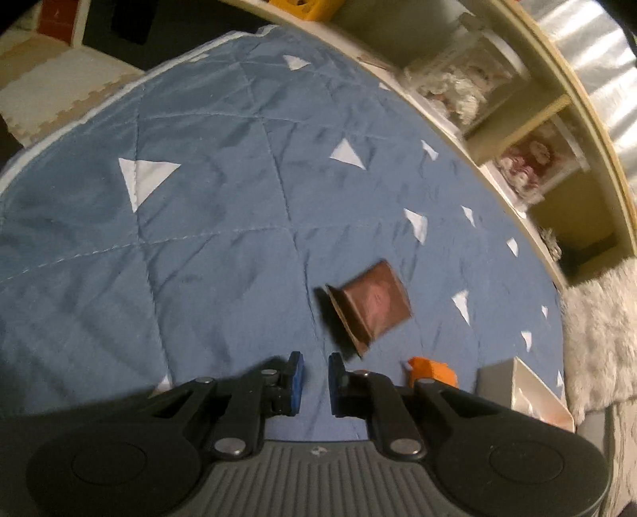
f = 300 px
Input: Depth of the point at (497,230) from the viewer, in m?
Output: 0.445 m
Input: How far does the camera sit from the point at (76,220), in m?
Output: 0.121 m
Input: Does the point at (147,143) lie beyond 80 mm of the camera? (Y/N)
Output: Y
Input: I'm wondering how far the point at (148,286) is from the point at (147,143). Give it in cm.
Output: 10.1 cm
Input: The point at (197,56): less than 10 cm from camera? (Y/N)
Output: N
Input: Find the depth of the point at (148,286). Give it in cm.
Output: 13.9 cm
